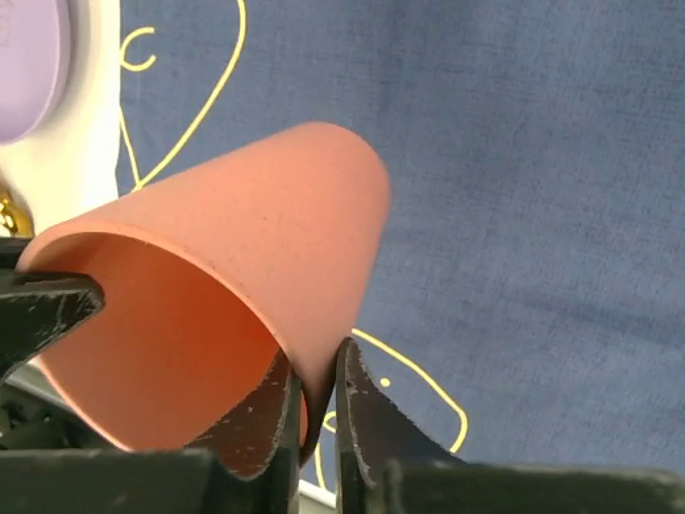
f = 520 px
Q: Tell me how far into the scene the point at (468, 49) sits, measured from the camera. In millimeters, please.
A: 291 millimeters.
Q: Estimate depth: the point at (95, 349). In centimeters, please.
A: 15 centimeters.
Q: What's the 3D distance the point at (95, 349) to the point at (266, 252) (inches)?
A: 3 inches.
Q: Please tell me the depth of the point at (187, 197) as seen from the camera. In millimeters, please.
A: 130 millimeters.
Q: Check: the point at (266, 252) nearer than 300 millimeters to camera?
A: Yes.
